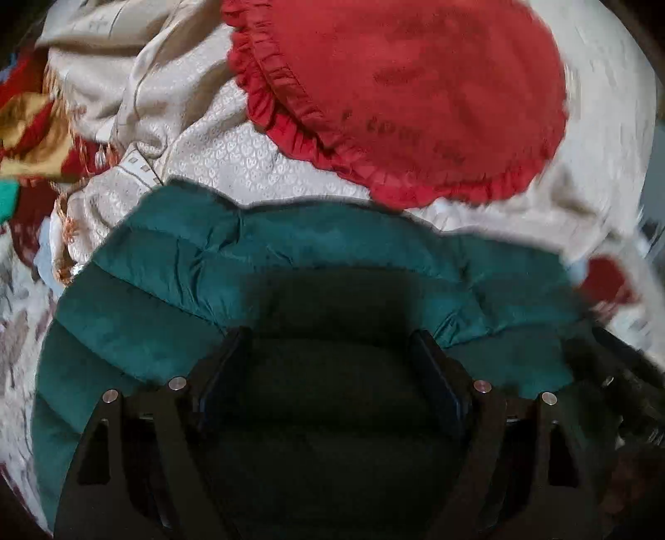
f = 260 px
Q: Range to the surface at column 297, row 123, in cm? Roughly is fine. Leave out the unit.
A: 22
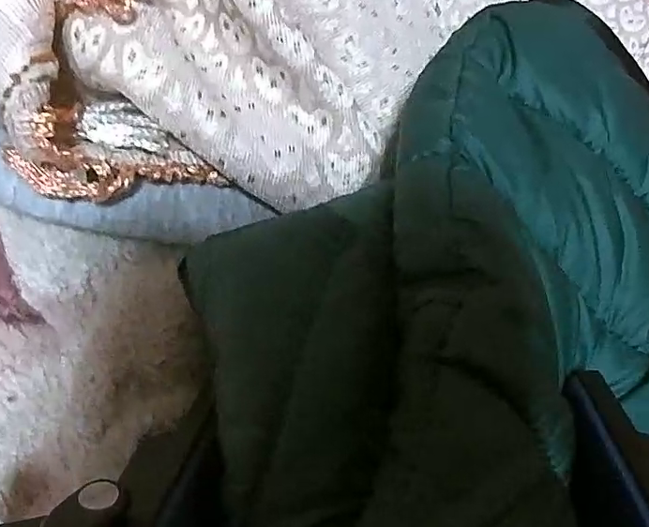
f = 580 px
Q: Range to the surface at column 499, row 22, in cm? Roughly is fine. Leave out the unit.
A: 13
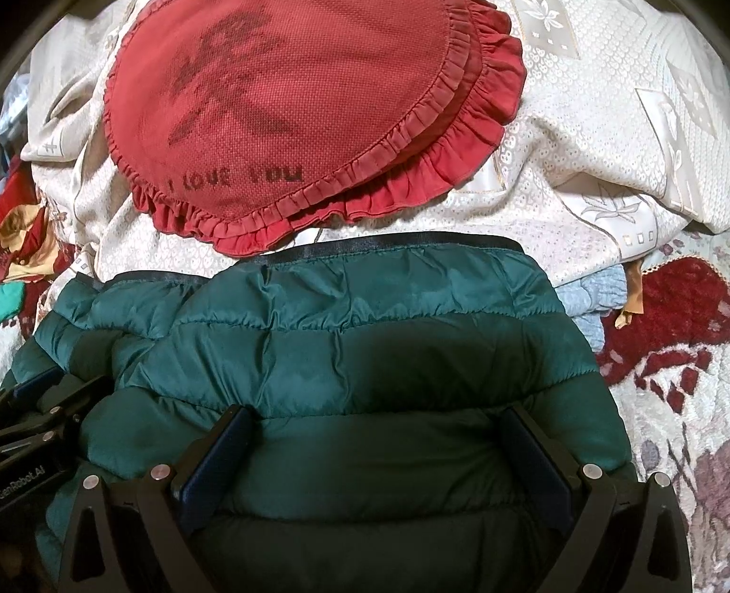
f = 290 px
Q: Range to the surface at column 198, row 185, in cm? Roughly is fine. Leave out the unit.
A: 22
